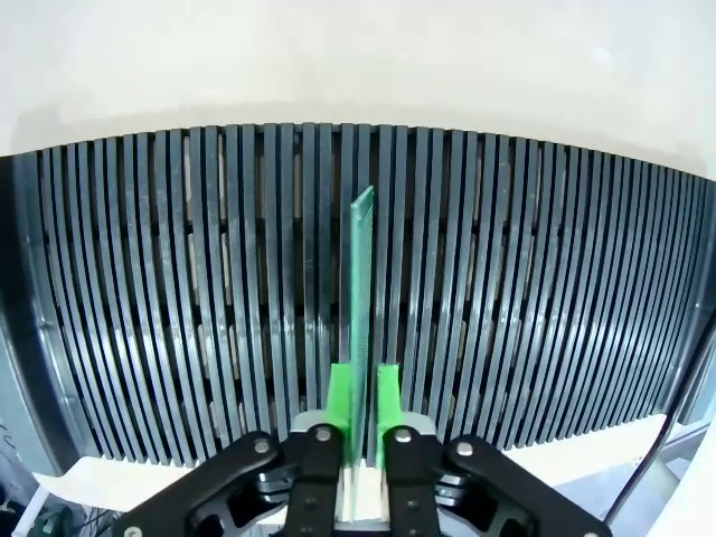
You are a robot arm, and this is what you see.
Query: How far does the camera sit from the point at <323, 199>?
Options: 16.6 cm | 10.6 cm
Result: 16.6 cm
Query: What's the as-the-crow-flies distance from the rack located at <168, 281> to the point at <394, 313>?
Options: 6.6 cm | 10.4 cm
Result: 10.4 cm
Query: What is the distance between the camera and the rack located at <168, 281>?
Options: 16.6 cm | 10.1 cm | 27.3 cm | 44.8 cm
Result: 16.6 cm
